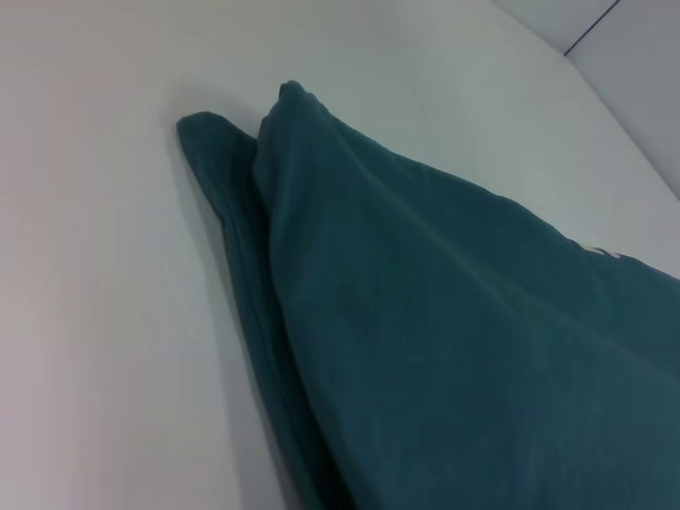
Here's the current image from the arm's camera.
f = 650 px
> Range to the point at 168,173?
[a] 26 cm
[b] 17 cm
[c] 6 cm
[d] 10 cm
[a] 26 cm
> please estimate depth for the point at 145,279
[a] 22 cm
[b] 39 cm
[a] 22 cm
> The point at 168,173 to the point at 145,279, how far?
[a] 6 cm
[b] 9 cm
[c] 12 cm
[a] 6 cm
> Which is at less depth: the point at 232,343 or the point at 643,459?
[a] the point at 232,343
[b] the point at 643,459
[a] the point at 232,343
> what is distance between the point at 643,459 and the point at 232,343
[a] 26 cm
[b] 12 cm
[a] 26 cm
